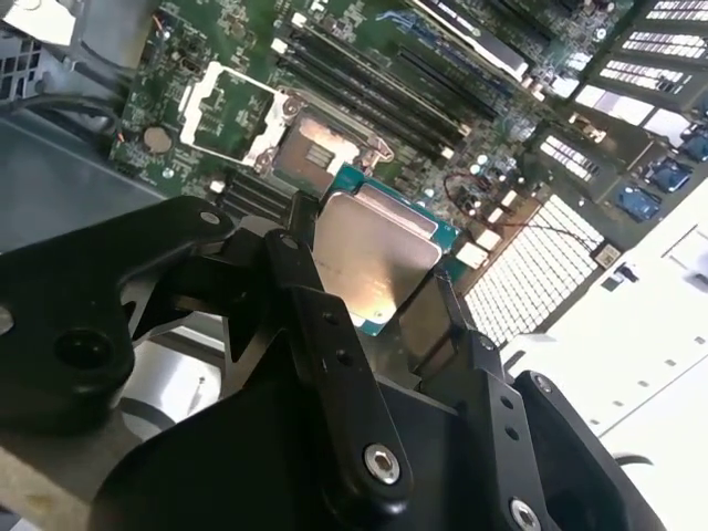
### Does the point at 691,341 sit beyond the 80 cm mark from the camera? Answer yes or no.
no

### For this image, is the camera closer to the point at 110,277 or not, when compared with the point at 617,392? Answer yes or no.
yes

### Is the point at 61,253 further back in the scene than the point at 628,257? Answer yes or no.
no

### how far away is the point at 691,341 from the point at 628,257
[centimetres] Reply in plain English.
The 3D distance between the point at 628,257 and the point at 691,341 comes to 37.3 cm.

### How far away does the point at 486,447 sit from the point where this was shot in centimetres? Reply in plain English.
The point at 486,447 is at a depth of 7.7 cm.

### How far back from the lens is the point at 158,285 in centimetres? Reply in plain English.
In camera coordinates, the point at 158,285 has a depth of 9.4 cm.

